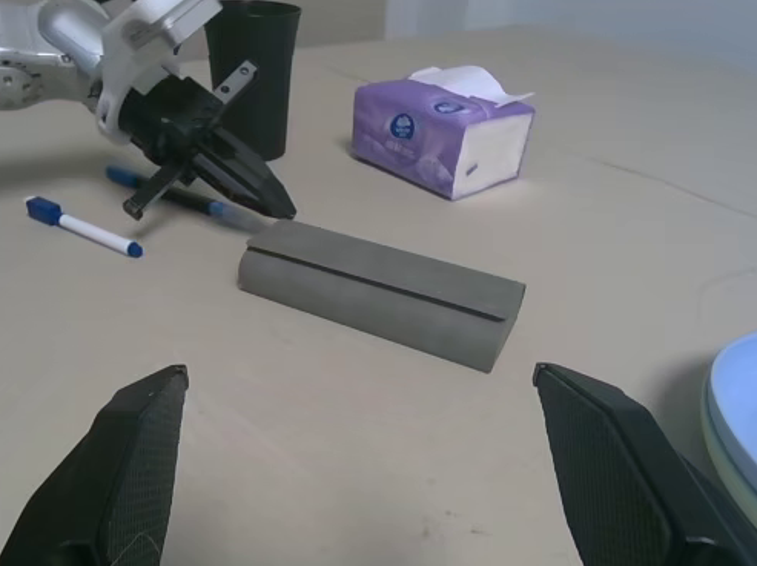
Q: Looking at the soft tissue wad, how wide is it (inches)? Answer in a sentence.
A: Width-wise, the soft tissue wad comes in at 6.0 inches.
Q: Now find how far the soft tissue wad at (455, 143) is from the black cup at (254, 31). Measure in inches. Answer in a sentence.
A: Measured point to point, the black cup at (254, 31) and the soft tissue wad at (455, 143) are 7.0 inches apart.
